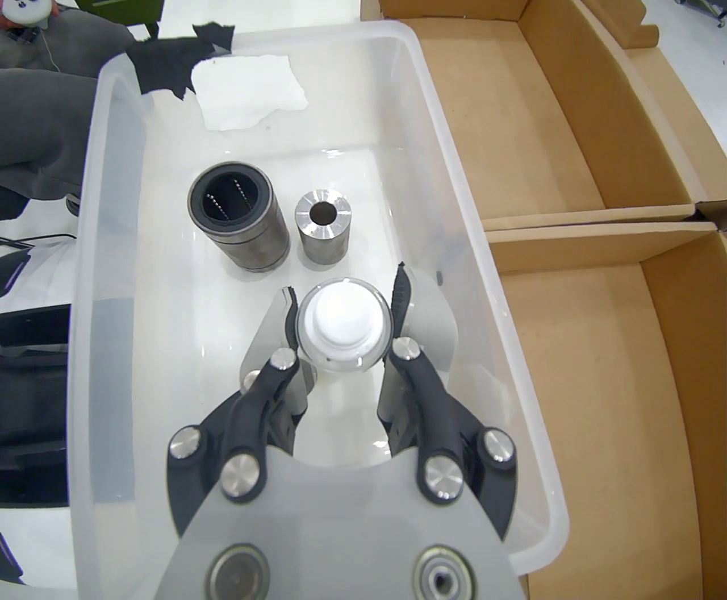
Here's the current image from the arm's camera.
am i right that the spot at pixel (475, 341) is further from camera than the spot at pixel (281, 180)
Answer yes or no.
No.
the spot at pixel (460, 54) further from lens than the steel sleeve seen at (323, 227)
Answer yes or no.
Yes.
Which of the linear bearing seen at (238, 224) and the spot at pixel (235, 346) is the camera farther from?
spot at pixel (235, 346)
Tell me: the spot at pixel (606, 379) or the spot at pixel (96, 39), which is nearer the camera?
spot at pixel (606, 379)
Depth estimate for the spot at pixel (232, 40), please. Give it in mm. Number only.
158
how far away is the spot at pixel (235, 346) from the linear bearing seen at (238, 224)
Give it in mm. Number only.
99
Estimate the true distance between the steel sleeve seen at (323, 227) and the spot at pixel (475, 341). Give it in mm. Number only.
117
